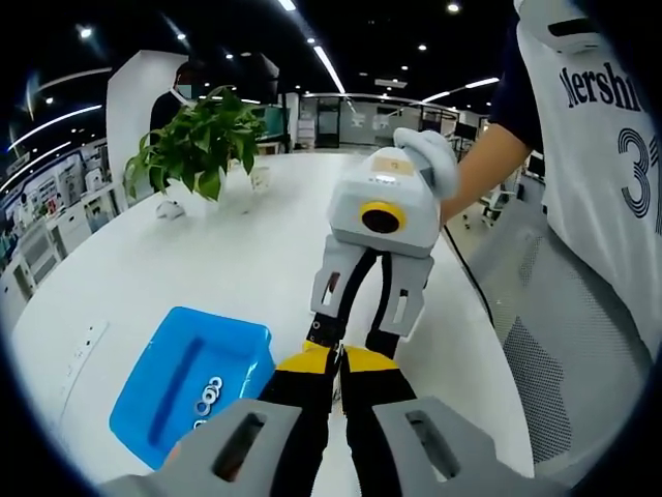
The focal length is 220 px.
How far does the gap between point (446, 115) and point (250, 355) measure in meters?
7.116

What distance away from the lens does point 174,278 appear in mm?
301

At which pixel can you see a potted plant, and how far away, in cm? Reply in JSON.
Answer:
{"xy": [196, 146], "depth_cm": 36.1}

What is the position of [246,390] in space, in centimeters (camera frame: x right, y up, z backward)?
(-6.8, -10.8, -13.1)

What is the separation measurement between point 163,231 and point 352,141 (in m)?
6.214

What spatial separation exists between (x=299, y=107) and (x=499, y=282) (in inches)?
266.84

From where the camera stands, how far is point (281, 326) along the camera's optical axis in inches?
9.55

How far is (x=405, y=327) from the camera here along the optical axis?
140mm

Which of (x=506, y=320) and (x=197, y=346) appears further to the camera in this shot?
(x=506, y=320)

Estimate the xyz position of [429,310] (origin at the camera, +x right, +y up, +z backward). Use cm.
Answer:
(12.8, -8.2, -26.7)

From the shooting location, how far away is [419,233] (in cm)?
12.8

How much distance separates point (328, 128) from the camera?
5.673m

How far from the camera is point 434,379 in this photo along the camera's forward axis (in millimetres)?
180

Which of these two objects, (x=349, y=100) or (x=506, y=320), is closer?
(x=506, y=320)

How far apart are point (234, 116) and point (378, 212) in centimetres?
49.9

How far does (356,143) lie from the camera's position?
574.1 centimetres

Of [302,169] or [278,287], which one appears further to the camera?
[302,169]

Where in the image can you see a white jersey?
(589,154)

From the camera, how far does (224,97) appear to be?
391mm
